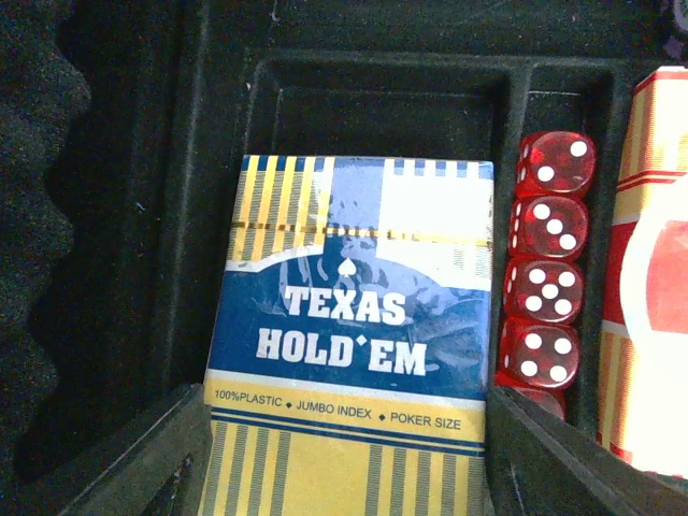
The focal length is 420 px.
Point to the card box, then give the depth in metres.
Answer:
(355, 345), 0.093 metres

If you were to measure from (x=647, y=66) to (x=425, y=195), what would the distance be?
0.207 ft

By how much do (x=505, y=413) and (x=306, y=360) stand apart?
0.138 ft

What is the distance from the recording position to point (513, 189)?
11.0cm

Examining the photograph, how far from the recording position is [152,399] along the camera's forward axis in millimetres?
102

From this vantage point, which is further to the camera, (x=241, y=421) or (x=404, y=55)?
(x=404, y=55)

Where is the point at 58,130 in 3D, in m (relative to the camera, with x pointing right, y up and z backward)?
(-0.067, 0.030, -0.098)

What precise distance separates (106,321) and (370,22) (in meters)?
0.11

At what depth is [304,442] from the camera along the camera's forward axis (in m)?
0.09

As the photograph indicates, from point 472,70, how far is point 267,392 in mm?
97

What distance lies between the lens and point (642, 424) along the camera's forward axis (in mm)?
92

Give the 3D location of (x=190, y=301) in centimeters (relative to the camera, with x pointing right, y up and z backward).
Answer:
(-3.8, -1.1, -10.6)

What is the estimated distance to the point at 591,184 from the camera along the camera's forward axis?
108mm

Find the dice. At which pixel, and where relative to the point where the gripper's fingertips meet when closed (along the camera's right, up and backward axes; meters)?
(548, 290), offset (0.050, 0.027, -0.009)

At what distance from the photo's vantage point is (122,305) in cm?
10.2

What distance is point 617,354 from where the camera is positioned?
0.319ft

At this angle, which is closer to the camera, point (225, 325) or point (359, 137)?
point (225, 325)

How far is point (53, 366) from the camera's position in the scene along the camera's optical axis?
0.10 metres
